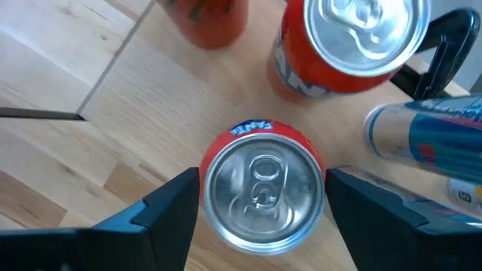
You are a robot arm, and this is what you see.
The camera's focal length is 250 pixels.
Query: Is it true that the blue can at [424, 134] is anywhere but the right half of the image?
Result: No
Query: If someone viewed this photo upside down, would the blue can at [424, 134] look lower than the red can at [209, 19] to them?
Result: No
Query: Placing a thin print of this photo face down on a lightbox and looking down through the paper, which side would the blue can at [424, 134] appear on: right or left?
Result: Left
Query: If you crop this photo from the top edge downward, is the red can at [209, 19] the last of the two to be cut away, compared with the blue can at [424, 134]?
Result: No
